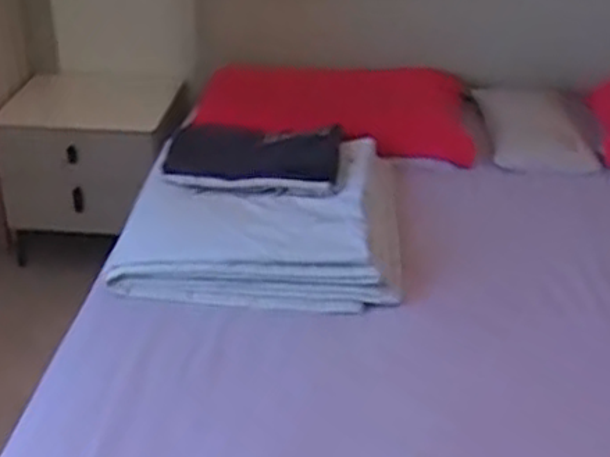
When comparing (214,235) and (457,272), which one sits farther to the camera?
(457,272)

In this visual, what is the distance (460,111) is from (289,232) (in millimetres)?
975

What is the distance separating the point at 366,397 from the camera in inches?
56.40

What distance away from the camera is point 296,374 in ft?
4.769

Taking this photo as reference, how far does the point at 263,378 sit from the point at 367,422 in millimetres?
184

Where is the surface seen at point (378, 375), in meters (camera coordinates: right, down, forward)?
(0.125, 0.251, 1.481)

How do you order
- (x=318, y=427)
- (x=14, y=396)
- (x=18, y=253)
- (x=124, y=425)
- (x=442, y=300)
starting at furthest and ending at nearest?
(x=18, y=253) > (x=14, y=396) > (x=442, y=300) > (x=318, y=427) > (x=124, y=425)

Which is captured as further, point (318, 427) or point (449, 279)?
point (449, 279)

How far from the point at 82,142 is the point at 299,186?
94.3cm

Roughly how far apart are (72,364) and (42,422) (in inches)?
5.86

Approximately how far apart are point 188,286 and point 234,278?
0.282 feet

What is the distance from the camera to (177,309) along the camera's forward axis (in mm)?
1551

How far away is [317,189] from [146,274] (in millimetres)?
457

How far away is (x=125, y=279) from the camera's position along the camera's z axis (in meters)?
1.592

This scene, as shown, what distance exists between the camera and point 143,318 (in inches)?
59.97

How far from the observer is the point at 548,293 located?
166.5 cm

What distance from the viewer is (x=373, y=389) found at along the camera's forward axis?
1.452 meters

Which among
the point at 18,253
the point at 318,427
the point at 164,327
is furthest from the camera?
the point at 18,253

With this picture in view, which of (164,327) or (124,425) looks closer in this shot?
(124,425)

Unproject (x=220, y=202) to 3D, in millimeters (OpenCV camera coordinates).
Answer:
(-174, -54, 1771)

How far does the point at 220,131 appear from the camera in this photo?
196.8cm

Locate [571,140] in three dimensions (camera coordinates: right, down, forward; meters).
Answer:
(0.682, -0.224, 2.254)

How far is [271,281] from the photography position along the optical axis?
1568 mm
